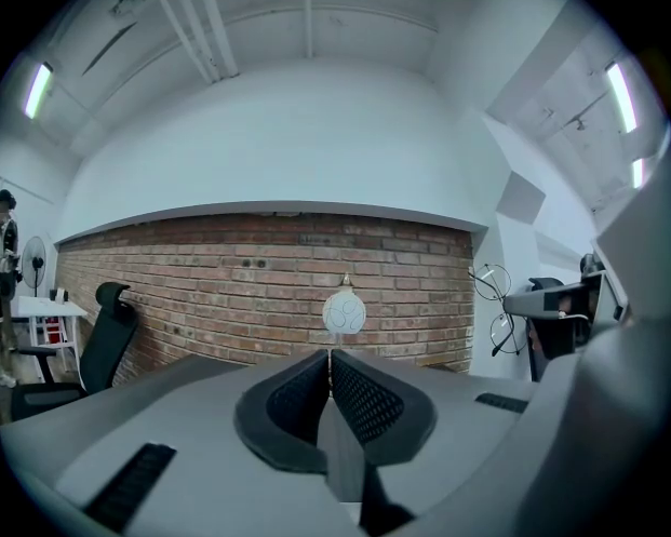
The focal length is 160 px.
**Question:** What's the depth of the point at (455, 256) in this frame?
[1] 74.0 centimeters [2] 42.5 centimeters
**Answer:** 1

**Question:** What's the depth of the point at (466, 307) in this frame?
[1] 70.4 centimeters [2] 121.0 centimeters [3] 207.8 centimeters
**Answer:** 1

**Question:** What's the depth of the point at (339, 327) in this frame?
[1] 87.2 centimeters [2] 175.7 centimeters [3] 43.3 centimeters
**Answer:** 3

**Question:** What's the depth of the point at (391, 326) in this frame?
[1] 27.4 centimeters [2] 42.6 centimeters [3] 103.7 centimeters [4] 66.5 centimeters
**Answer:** 4

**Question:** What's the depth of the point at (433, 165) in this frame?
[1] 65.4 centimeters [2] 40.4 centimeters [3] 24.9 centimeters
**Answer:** 1

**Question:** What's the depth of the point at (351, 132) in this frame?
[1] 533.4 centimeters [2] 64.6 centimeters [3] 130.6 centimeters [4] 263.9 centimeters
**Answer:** 2

